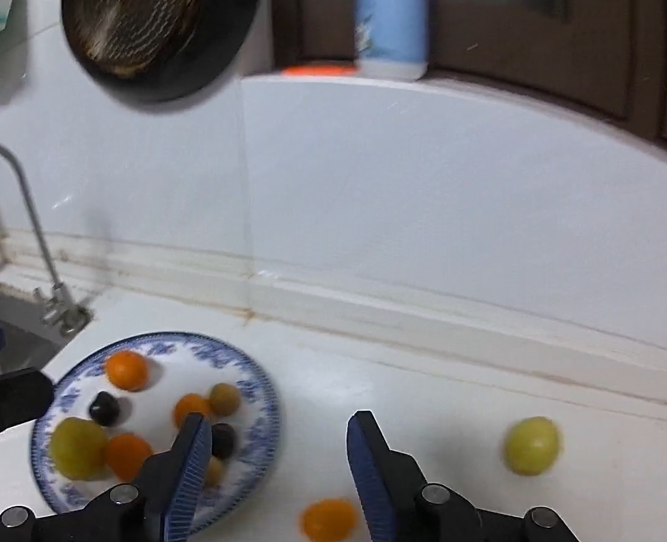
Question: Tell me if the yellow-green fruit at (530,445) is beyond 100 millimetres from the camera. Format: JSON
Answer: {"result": true}

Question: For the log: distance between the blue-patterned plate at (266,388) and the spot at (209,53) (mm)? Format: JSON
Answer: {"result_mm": 285}

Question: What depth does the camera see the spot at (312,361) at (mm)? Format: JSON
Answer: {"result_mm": 358}

